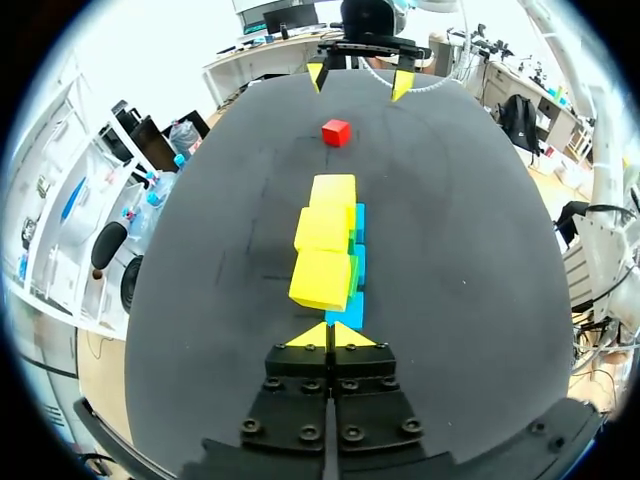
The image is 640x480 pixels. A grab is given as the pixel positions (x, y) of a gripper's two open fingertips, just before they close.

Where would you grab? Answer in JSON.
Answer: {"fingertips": [[319, 133], [355, 138]]}

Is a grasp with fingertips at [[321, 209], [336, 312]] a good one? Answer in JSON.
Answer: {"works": false, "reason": "finger_hits_object"}

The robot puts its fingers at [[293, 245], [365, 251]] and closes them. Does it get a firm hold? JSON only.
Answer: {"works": true}

